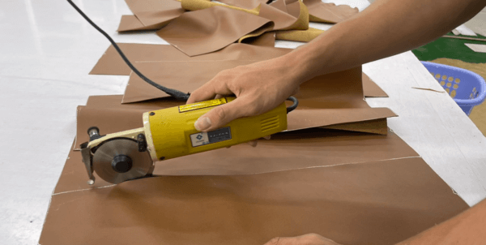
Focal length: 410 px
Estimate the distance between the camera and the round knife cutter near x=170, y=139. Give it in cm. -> 49.9
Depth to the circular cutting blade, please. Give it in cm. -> 49.4
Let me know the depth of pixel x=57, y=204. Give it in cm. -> 49.3
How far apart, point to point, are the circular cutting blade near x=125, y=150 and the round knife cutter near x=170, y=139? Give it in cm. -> 5.5
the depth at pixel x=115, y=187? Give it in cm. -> 52.2
